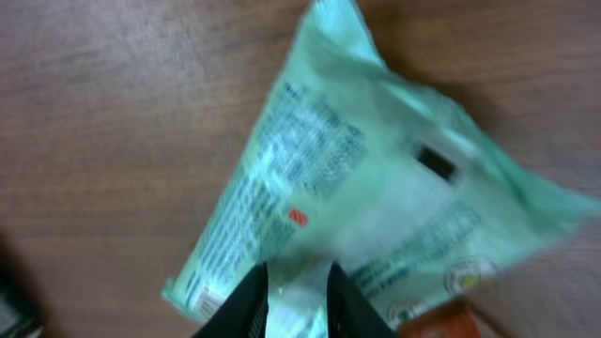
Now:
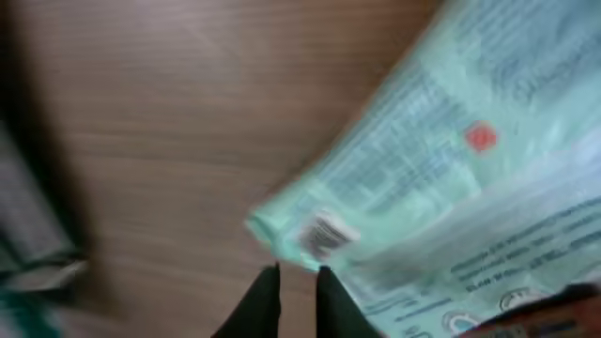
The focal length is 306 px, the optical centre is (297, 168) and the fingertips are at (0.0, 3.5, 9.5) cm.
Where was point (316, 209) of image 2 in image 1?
[201, 283]
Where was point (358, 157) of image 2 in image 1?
[219, 239]
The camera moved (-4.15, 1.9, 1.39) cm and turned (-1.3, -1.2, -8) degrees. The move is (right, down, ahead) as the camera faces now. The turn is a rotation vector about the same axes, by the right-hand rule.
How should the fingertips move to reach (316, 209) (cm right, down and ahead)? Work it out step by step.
In image 1: (201, 283)
Lens distortion: small
With the camera's turn undone = (201, 283) rotated by (1.3, 1.2, 8) degrees = (194, 261)
Disparity in x = 194 − 316 = -122 px
Pixels from centre = 194 − 297 = -103 px
Depth = (focal length × move right − pixels from centre × move ahead) ÷ disparity = (306 × (-4.15) − (-103) × 1.39) ÷ (-122) = (-1269.9 − (-143.17)) ÷ (-122) = -1126.73 ÷ (-122) = 9.2 cm
Right of the camera = (x − centre x) × depth ÷ focal length = (316 − 297) × 9.2 ÷ 306 = 0.6 cm
Down from the camera = (y − centre y) × depth ÷ focal length = (209 − 168) × 9.2 ÷ 306 = 1.2 cm
From the fingertips = (right, down, depth) − fingertips = (0.6, 1.2, 9.2) − (0.0, 3.5, 9.5) = (0.6, -2.3, -0.3) cm
Would closing now pinch that exact spot? no
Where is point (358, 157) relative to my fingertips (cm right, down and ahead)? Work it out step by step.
In image 1: (219, 239)
Lens distortion: small
With the camera's turn undone = (219, 239) rotated by (1.3, 1.2, 8) degrees = (218, 220)
Disparity in x = 218 − 358 = -140 px
Pixels from centre = 218 − 297 = -79 px
Depth = (focal length × move right − pixels from centre × move ahead) ÷ disparity = (306 × (-4.15) − (-79) × 1.39) ÷ (-140) = (-1269.9 − (-109.81)) ÷ (-140) = -1160.09 ÷ (-140) = 8.3 cm
Right of the camera = (x − centre x) × depth ÷ focal length = (358 − 297) × 8.3 ÷ 306 = 1.7 cm
Down from the camera = (y − centre y) × depth ÷ focal length = (157 − 168) × 8.3 ÷ 306 = -0.3 cm
From the fingertips = (right, down, depth) − fingertips = (1.7, -0.3, 8.3) − (0.0, 3.5, 9.5) = (1.7, -3.8, -1.2) cm
Would closing now pinch that exact spot? no
